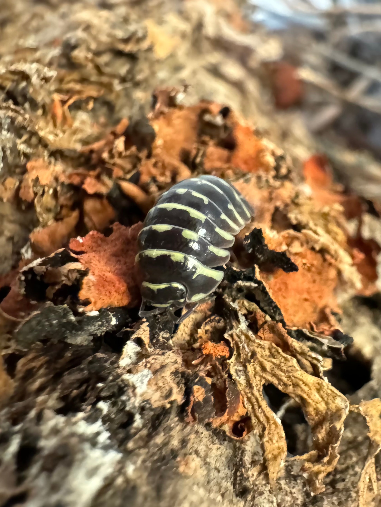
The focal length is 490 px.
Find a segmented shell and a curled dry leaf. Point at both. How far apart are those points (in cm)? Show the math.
Segmented shell: at (189, 240), depth ≈ 3.5 cm
Curled dry leaf: at (296, 386), depth ≈ 3.4 cm
Offset across the image ≈ 1.2 cm
Depth offset = 3.5 − 3.4 = 0.1 cm
Straight-line distance = √(offset across the image² + depth offset²) = √(1.2² + 0.1²) = 1.2 cm
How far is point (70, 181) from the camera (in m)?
0.039
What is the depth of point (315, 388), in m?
0.033
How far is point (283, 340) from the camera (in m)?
0.035
